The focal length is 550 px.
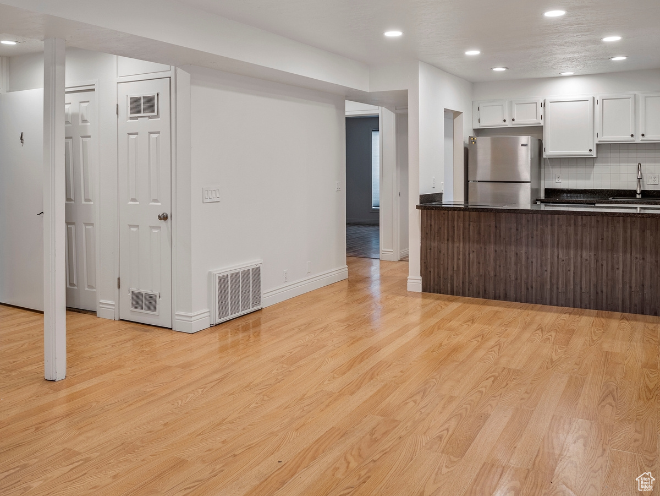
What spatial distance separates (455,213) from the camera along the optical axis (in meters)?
5.78

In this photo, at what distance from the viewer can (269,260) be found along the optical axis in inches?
216

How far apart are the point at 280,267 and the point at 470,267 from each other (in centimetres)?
198

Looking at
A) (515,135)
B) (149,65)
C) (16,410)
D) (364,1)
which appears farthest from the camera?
(515,135)

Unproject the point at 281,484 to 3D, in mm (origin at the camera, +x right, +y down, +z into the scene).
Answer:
(-202, 977, 2285)

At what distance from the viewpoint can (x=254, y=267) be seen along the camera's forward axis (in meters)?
5.16

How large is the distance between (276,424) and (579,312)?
3.44 metres

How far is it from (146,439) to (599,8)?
13.5ft

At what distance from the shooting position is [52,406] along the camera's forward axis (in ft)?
10.1

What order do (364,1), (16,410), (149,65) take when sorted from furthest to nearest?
(149,65)
(364,1)
(16,410)

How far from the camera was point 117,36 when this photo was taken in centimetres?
349

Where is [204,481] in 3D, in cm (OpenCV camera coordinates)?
(-53, 98, 231)

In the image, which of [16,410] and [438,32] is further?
[438,32]

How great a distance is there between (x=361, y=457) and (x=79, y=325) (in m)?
3.24

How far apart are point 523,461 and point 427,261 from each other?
3650 millimetres

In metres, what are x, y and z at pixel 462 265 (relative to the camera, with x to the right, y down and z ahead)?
(1.39, 0.18, 5.81)

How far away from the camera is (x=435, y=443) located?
2.63 meters

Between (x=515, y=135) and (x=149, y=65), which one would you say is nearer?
(x=149, y=65)

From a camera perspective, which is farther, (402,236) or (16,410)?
(402,236)

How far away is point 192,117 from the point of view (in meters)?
4.43

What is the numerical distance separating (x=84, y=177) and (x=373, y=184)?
8.64 m

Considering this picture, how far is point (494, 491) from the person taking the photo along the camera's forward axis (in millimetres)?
2213

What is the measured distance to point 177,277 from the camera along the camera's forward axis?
456cm
